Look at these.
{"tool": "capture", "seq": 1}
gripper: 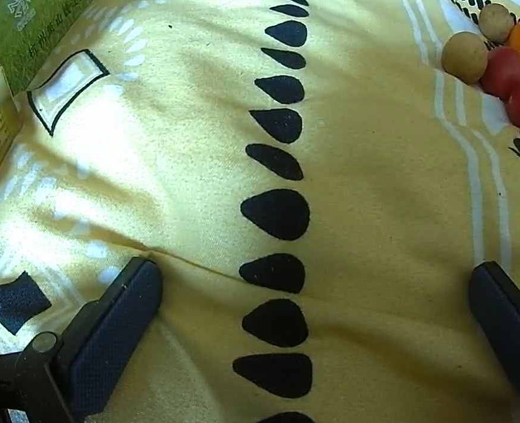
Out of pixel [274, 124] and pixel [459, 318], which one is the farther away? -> pixel [274, 124]
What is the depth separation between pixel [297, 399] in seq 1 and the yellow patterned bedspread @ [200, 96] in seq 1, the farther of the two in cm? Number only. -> 3.9
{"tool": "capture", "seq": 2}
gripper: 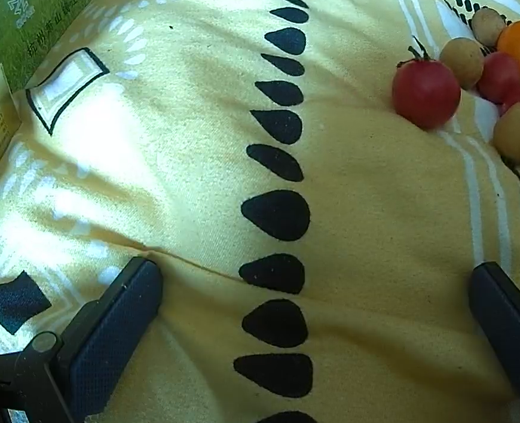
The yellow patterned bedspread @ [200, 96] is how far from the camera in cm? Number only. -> 11.6
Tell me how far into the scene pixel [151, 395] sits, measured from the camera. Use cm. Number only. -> 7.9
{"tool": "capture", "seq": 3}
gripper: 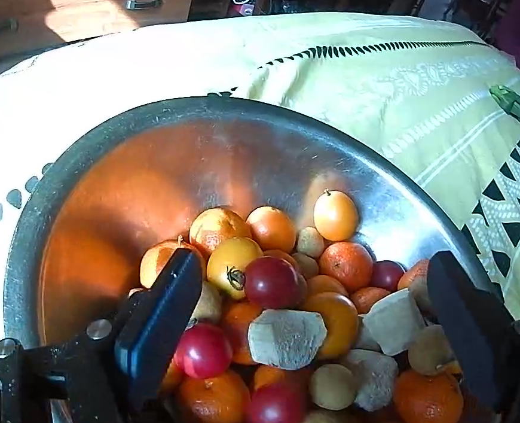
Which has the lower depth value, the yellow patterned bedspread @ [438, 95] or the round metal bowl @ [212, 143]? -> round metal bowl
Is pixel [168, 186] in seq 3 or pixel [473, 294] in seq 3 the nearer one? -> pixel [473, 294] in seq 3
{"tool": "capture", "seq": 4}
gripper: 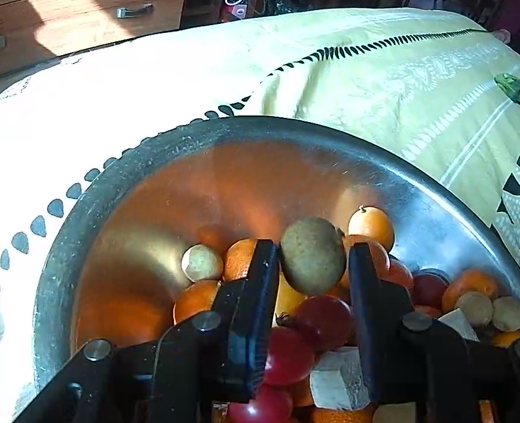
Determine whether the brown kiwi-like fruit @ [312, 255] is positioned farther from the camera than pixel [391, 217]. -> no
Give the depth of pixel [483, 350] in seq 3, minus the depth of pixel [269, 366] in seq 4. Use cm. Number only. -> -7.0
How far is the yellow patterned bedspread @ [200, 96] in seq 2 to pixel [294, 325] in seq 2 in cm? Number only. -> 7.7
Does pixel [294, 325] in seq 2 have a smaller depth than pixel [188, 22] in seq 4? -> yes
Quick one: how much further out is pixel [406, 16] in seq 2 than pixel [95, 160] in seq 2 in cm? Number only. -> 6.2
